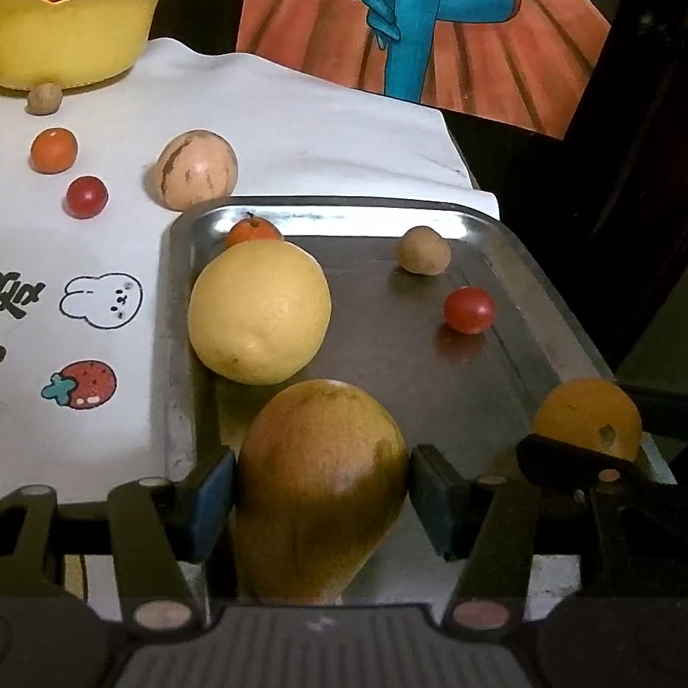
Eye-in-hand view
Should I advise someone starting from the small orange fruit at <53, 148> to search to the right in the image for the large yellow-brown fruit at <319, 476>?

yes

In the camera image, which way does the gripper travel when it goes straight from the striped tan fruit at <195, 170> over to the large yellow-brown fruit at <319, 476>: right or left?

right

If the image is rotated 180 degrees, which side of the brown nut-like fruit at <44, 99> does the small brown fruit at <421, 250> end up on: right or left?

left

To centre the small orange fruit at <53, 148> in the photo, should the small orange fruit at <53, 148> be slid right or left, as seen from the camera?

right

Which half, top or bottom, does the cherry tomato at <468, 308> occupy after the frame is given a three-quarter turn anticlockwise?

bottom

